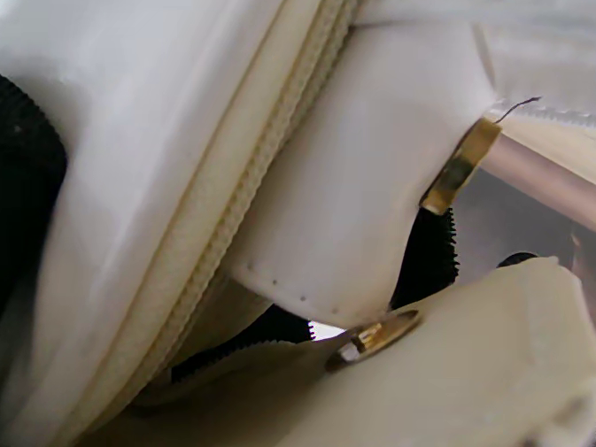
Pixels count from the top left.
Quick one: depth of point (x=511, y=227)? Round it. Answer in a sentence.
The distance from the camera to point (x=511, y=227) is 17 inches.
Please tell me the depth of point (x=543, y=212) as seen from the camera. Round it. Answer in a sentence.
Seen from the camera, point (x=543, y=212) lies at a depth of 16 inches.
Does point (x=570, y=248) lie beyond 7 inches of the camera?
yes
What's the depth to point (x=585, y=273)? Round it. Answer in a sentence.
Measured from the camera, point (x=585, y=273) is 16 inches away.
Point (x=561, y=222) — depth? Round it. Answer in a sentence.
The distance between the lens and point (x=561, y=222) is 16 inches.
